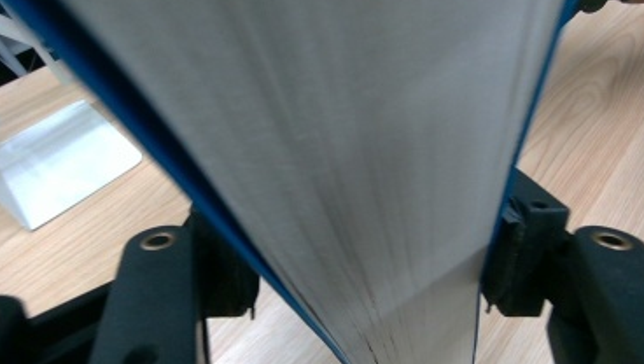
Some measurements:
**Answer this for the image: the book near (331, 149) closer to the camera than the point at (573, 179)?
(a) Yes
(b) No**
(a)

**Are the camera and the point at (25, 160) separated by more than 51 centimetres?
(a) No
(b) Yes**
(a)

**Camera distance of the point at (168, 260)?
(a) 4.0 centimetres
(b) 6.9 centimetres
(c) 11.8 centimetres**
(b)

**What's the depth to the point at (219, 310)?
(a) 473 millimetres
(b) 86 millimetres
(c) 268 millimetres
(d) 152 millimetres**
(b)

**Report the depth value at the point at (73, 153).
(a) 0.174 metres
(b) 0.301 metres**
(b)

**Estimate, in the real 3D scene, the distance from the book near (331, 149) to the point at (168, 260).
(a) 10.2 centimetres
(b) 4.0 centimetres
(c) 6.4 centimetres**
(b)

